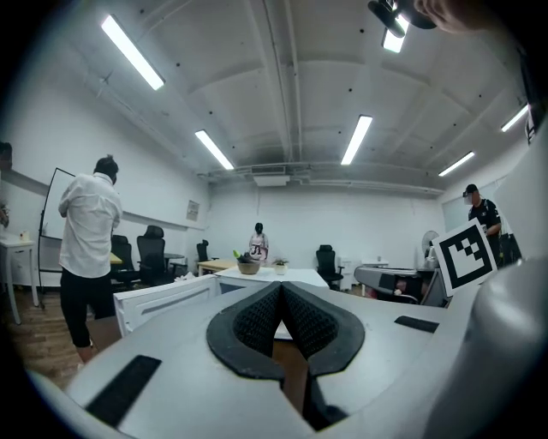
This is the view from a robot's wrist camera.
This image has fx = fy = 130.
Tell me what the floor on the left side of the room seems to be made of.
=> It seems to be made of wood or a wood-look material.
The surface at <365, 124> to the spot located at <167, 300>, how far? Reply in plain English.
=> The real-world distance between the surface at <365, 124> and the spot located at <167, 300> is approximately 263 centimetres.
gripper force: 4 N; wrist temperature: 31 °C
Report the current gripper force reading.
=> The gripper force reads 4 N.
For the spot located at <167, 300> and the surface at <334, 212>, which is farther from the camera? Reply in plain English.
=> Of the spot located at <167, 300> and the surface at <334, 212>, the one farther from the camera is the surface at <334, 212>.
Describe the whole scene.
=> This is a wide-angle view of a bright room with white walls and long ceiling lights. Several people are standing around the room among tables and dark office chairs, and there are potted plants near the middle. A gripper with two dark, textured fingers is in the foreground, and a black-and-white square marker is on the right.
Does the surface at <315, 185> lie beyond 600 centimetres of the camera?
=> No
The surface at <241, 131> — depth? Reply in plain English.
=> The photo places the surface at <241, 131> at a depth of 260 centimetres.
